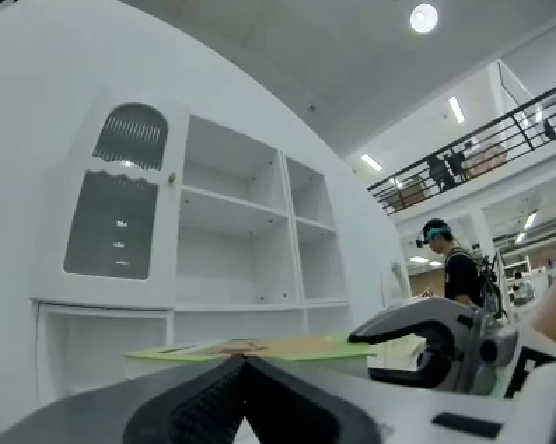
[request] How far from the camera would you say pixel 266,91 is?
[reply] Roughly 1.76 m.
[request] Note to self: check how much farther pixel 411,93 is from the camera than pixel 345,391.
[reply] Roughly 4.43 m.
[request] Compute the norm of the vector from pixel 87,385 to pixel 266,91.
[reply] It comes to 2.19 m.
